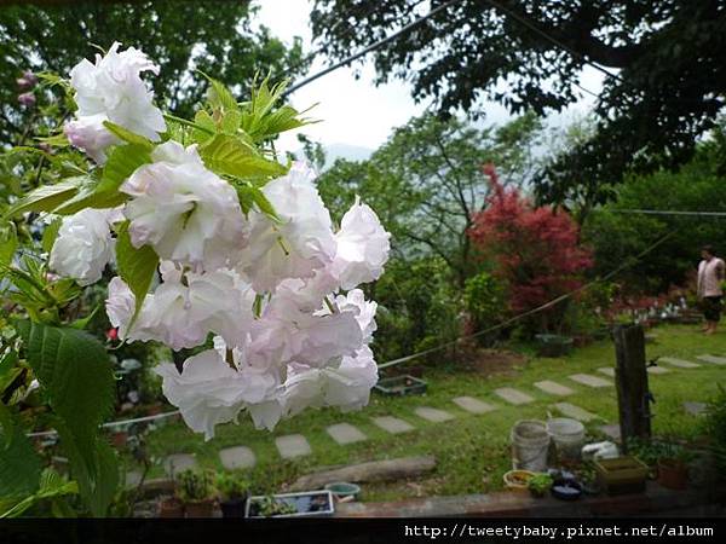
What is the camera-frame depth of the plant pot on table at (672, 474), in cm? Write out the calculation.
Edges: (656, 474), (688, 474)
Actual size across the view ≈ 15.8 cm
Size in the image = 688 - 656 = 32 px
Focal length ≈ 560 px
Depth = focal length * actual size / size in the image = 560 * 15.8 / 32 = 276.5 cm
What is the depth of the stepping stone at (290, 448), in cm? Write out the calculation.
Edges: (276, 446), (310, 446)
Actual size across the view ≈ 21.9 cm
Size in the image = 310 - 276 = 34 px
Depth = focal length * actual size / size in the image = 560 * 21.9 / 34 = 360.7 cm
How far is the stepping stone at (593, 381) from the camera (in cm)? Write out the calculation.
Edges: (571, 374), (610, 386)
Actual size across the view ≈ 30.9 cm
Size in the image = sqrt((610 - 571)^2 + (386 - 374)^2) = 41 px
Depth = focal length * actual size / size in the image = 560 * 30.9 / 41 = 422.0 cm
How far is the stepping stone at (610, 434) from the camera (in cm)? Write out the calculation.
Edges: (598, 428), (620, 428)
Actual size across the view ≈ 13.4 cm
Size in the image = 620 - 598 = 22 px
Depth = focal length * actual size / size in the image = 560 * 13.4 / 22 = 341.1 cm
